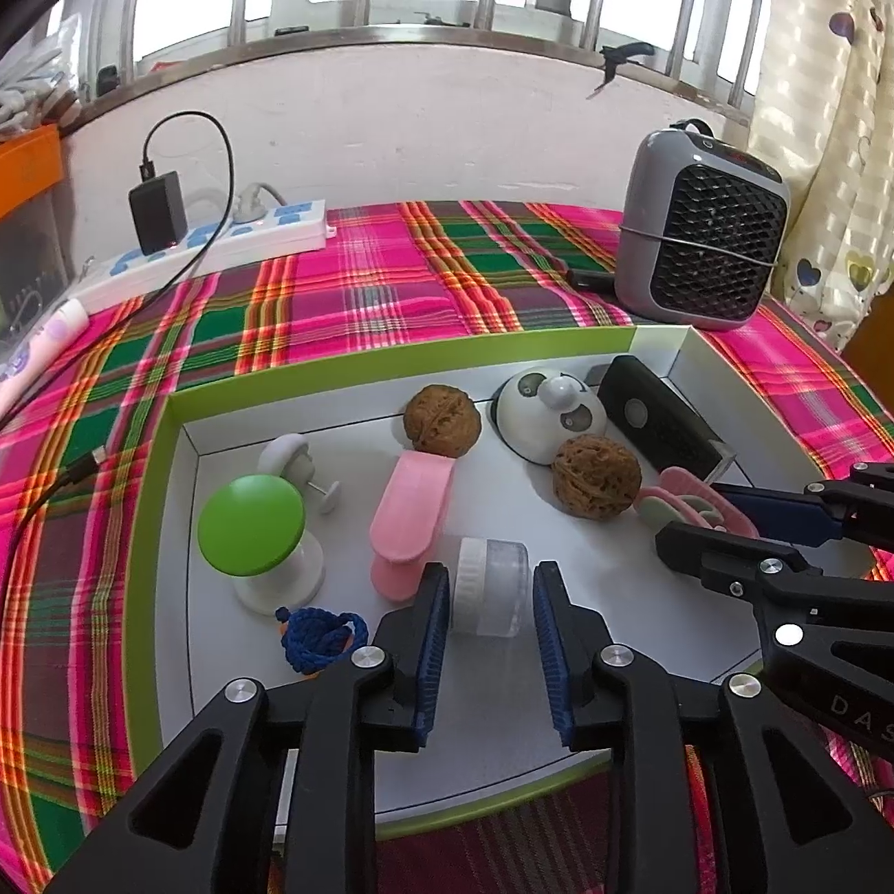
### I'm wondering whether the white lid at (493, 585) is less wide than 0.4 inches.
nope

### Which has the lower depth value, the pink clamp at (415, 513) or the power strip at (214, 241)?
pink clamp

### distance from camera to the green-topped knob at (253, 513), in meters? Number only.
0.10

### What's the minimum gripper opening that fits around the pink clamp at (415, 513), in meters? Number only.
0.02

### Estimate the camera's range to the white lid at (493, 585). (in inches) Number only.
4

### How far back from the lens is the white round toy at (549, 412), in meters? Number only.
0.16

